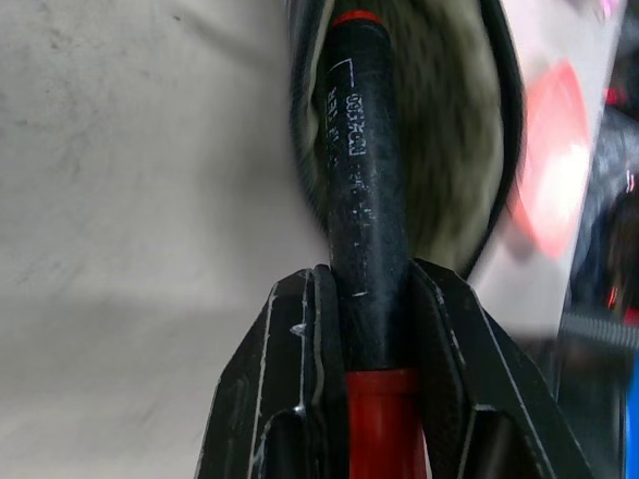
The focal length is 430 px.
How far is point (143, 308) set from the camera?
157mm

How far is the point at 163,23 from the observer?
0.148 metres

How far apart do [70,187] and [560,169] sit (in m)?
0.374

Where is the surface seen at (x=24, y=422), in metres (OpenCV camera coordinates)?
(-0.089, 0.055, 0.128)

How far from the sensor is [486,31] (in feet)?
0.387

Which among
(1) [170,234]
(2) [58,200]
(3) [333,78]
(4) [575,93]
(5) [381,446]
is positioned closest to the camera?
(5) [381,446]

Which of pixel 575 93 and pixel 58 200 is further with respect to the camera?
pixel 575 93

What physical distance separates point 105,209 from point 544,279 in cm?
44.2

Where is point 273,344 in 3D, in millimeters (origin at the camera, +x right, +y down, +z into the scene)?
(-7, 16, 67)

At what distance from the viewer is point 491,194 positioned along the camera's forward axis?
12.0 centimetres

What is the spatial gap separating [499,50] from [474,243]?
0.054 m

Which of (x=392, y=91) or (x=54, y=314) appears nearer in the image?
(x=392, y=91)

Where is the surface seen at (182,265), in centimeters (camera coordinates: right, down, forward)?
(-5.3, 1.0, 16.6)

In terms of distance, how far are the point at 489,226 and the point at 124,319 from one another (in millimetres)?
125

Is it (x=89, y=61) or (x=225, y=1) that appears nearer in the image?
(x=89, y=61)

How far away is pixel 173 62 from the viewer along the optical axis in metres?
0.153

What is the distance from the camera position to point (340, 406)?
0.205 feet

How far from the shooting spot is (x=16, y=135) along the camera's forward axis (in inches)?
4.90

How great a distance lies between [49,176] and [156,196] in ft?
0.113

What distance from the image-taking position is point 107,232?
0.476 ft

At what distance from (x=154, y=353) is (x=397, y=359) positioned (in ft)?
0.363

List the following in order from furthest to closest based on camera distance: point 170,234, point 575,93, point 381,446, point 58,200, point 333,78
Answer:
point 575,93 > point 170,234 > point 58,200 > point 333,78 > point 381,446

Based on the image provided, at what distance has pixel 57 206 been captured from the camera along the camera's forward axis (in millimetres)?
133
